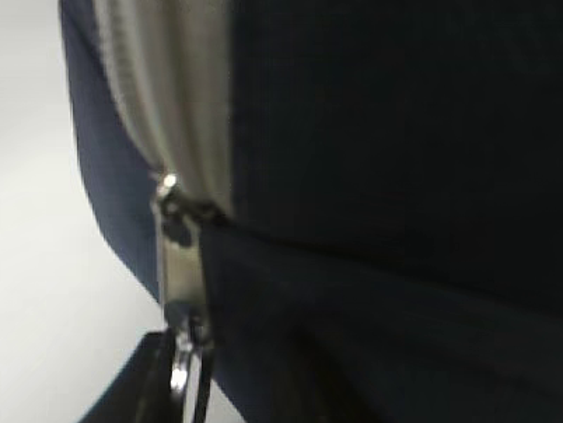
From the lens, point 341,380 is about 3.9 inches away.
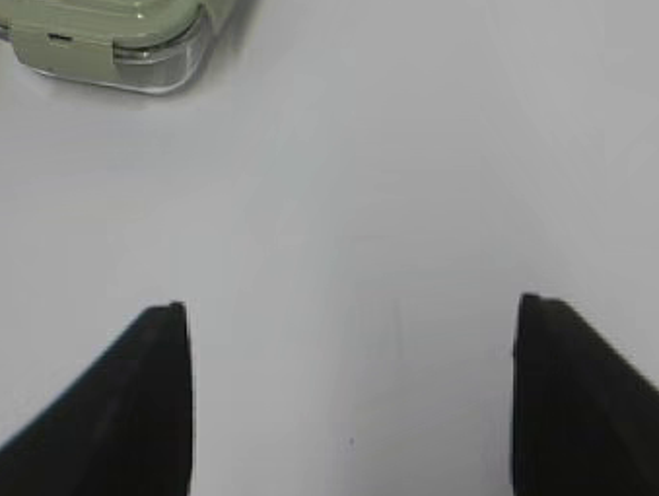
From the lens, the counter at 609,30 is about 17.6 inches away.
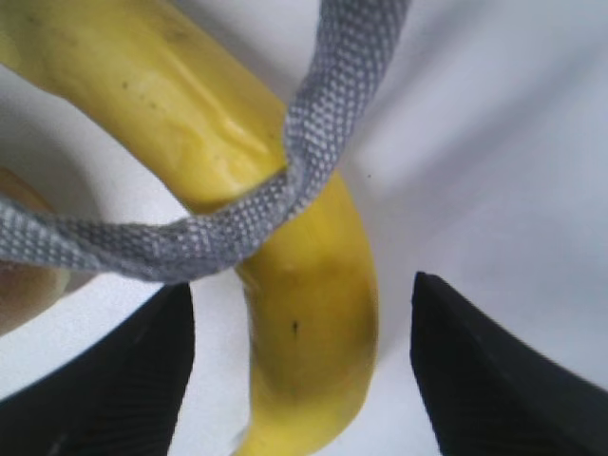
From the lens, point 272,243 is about 4.3 inches away.
